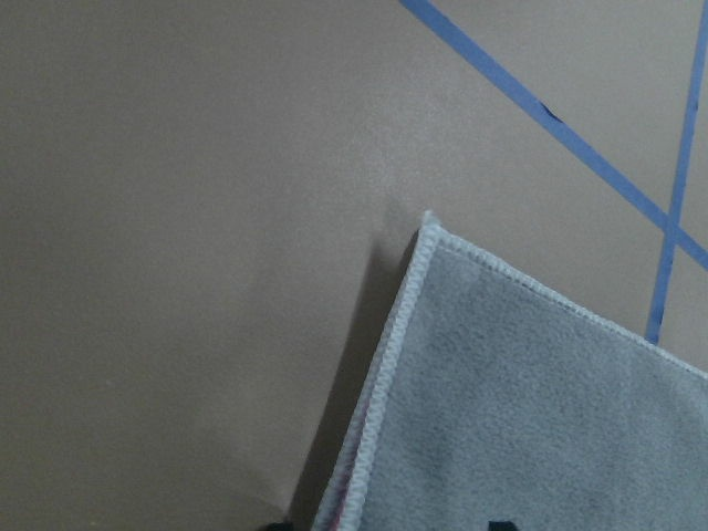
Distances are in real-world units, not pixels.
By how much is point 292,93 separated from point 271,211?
4.1 cm

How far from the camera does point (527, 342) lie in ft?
0.65

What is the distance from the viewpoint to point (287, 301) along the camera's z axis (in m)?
0.16

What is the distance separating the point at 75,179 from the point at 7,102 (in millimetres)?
25

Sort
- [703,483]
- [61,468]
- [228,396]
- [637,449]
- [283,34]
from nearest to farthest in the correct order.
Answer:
[61,468]
[228,396]
[283,34]
[637,449]
[703,483]

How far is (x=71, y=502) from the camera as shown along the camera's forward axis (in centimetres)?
12.7

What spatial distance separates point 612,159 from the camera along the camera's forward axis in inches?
9.68

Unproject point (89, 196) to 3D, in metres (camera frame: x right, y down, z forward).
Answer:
(-0.071, -0.019, 0.137)

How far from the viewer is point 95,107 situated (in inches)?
5.50

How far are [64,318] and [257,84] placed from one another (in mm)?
89

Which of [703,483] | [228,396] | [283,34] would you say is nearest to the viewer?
[228,396]

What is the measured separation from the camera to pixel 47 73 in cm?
13.5

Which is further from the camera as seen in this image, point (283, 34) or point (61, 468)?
point (283, 34)

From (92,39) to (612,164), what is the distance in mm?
222

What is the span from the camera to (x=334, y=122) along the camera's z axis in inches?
6.90

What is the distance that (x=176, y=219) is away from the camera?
0.15 m

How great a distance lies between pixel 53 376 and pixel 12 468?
2.3cm

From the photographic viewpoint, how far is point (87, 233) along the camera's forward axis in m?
0.14

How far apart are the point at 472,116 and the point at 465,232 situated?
0.159 feet

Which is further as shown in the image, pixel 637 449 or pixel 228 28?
pixel 637 449

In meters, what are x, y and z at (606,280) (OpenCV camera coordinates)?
(0.115, 0.006, 0.233)

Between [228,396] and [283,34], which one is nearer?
[228,396]

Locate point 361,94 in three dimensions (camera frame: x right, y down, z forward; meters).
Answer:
(0.003, -0.061, 0.182)
